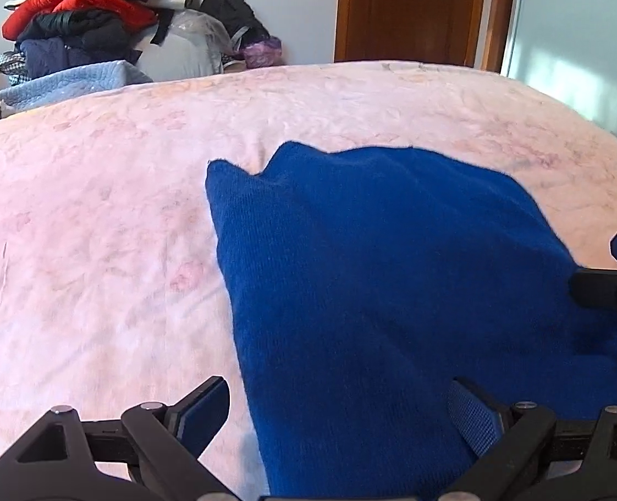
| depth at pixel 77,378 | 19cm |
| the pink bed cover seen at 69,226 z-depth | 29cm |
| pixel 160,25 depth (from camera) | 160cm |
